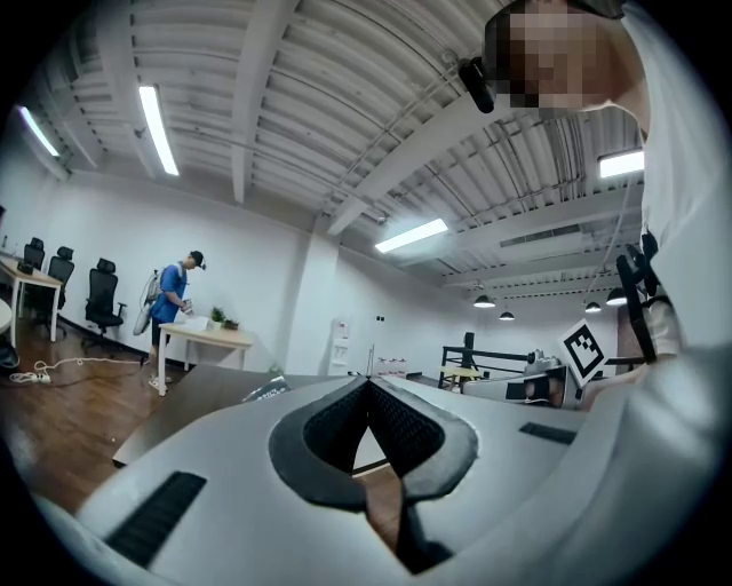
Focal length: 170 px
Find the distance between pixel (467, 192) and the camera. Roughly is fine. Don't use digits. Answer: One hundred ninety-six centimetres.
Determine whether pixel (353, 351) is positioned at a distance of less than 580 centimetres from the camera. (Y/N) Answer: Y.
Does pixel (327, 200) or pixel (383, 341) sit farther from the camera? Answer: Pixel (383, 341).
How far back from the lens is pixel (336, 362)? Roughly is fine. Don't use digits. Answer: Two hundred eighty centimetres.
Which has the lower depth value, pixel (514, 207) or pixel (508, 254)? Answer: Pixel (514, 207).
